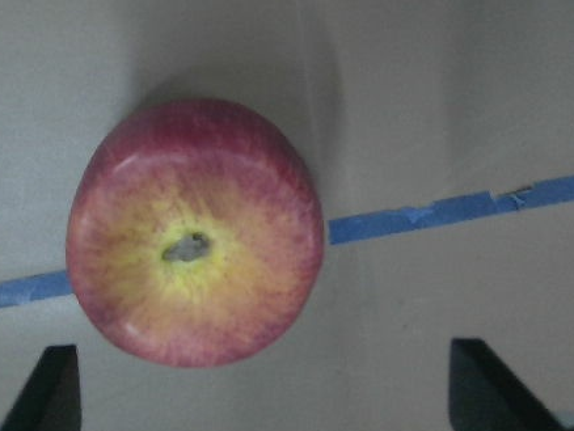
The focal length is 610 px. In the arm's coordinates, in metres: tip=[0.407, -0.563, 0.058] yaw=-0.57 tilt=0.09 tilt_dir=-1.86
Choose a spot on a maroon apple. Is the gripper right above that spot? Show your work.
Maroon apple: pixel (195, 228)
Going straight down, the gripper lands at: (259, 351)
Gap right in the image ≈ -0.015 m
Gap up in the image ≈ 0.035 m
Image right, in the arm's axes = (cos(yaw), sin(yaw)) = (cos(-0.57), sin(-0.57)) = (0.842, -0.540)
Image up, in the arm's axes = (-sin(yaw), cos(yaw)) = (0.540, 0.842)
Move = gap right · image right + gap up · image up = -0.015 · (0.842, -0.540) + 0.035 · (0.540, 0.842) = (0.006, 0.038) m
New position = tip + move = (0.407, -0.563) + (0.006, 0.038) = (0.413, -0.525) m
Length of the move = √(0.006² + 0.038²) = 0.038 m
Lined up (within 0.02 m)? 0.038 ≥ 0.02, so no
